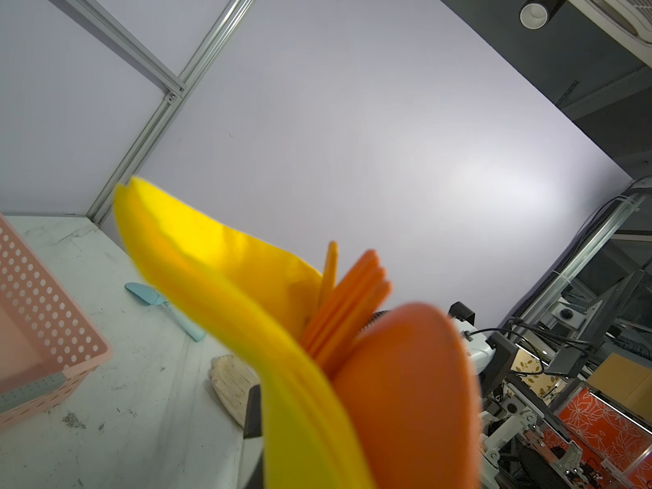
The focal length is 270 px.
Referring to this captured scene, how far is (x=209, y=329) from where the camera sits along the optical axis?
2.44 inches

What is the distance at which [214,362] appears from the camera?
1.961ft

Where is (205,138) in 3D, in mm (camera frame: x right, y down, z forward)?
(-320, -262, 713)

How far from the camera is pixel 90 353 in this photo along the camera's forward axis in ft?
1.136

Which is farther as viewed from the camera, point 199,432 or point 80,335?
point 199,432

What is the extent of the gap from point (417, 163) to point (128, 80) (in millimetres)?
684

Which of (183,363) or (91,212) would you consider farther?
(91,212)

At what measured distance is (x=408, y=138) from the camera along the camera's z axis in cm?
69.9

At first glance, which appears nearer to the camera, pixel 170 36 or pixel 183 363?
pixel 183 363

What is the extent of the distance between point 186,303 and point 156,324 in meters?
0.611

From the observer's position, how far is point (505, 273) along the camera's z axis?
719mm

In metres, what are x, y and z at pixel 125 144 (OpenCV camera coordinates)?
(-0.507, -0.237, 0.672)

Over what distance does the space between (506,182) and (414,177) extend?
0.225 meters

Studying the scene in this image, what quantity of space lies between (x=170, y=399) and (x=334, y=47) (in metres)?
0.792

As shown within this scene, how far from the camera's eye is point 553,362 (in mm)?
579

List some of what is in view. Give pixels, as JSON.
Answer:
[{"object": "spoon", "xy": [409, 389]}]

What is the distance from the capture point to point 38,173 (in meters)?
0.531

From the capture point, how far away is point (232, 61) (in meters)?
0.696
